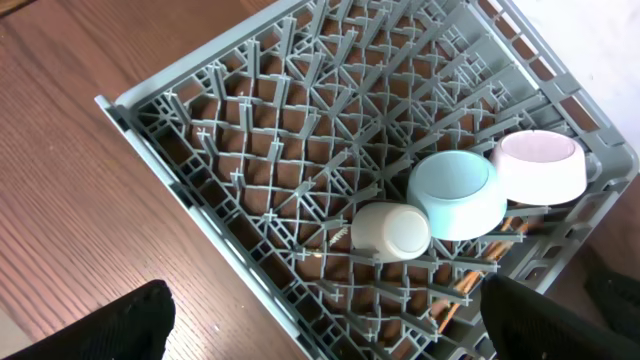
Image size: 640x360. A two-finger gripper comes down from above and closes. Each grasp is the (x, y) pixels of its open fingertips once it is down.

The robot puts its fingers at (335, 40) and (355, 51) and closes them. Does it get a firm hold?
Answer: Yes

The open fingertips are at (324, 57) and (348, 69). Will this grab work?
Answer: No

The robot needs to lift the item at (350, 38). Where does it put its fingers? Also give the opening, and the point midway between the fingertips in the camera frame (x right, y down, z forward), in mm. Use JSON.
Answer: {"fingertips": [[331, 43], [355, 55]], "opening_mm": 38, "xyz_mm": [30, -187, 463]}

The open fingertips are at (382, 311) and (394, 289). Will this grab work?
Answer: No

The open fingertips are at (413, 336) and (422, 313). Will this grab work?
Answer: Yes

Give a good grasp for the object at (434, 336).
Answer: [[411, 337], [422, 311]]

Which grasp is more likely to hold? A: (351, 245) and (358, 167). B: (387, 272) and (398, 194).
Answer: B

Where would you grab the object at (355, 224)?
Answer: [[390, 270], [391, 195]]

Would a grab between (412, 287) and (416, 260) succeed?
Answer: No

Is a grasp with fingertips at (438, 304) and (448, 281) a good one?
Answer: Yes

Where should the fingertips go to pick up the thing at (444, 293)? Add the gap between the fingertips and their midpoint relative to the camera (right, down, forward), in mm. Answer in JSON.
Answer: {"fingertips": [[443, 306], [447, 279]], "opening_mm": 35, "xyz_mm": [164, 151, 431]}

